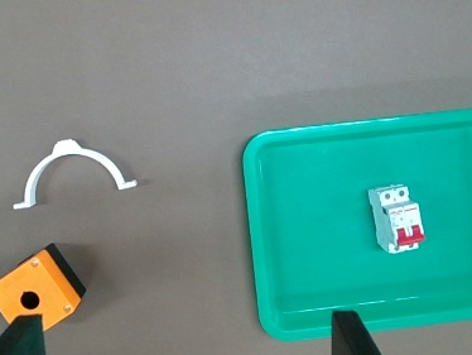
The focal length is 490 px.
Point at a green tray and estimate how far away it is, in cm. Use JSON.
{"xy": [319, 260], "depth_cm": 63.0}
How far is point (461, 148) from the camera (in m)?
0.62
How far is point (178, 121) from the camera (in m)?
0.61
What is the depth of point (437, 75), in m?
0.62
